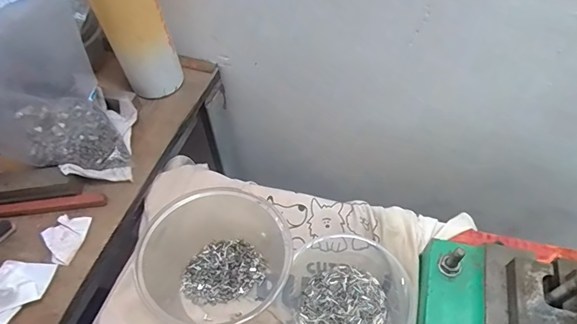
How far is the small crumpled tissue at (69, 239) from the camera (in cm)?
41.6
